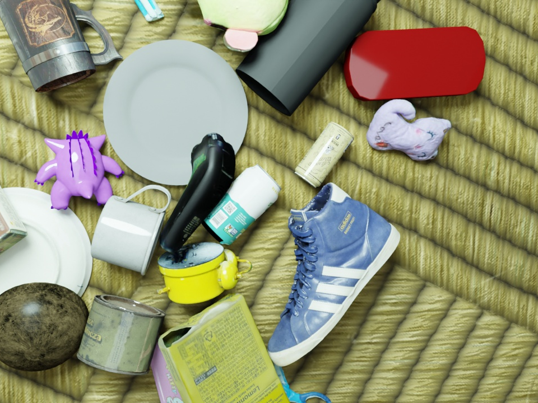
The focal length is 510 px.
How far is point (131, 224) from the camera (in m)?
0.58
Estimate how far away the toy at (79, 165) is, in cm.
62.0
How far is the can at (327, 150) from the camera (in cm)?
65.4
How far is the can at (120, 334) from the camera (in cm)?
62.8
